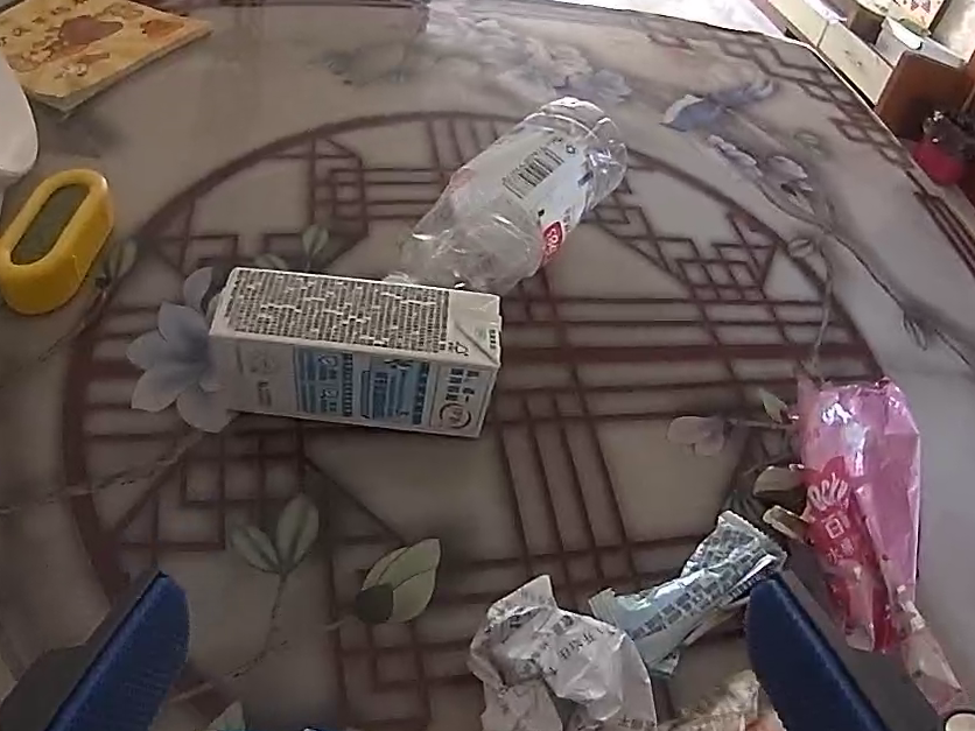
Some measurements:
In this photo, the way the milk carton at (358, 349) must go, left or right, to reach the pink wrapper is right.
Moving the milk carton at (358, 349) over to the yellow holder at (49, 230) requires a horizontal shift in the frame to the left.
Distance to the camera of the milk carton at (358, 349), compared with the book: closer.
Which way the book moves to reach the pink wrapper, left or right in the image: right.
Pushing the book to the yellow holder at (49, 230) moves it, in depth from the camera, closer
the depth move for the pink wrapper to reach the book, relative to the camera, is farther
the on-screen vertical direction for getting the pink wrapper to the yellow holder at (49, 230) is up
